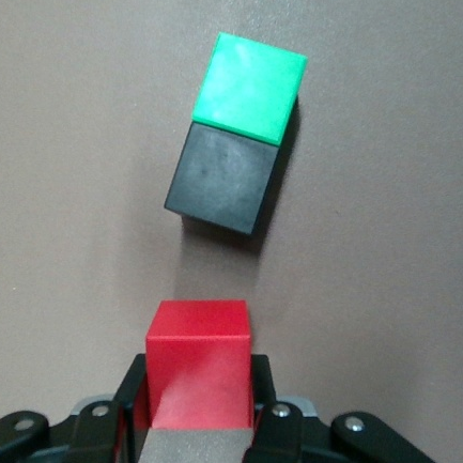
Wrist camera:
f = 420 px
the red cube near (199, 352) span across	35 mm
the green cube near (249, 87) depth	162 mm
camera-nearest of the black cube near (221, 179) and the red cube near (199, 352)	The red cube
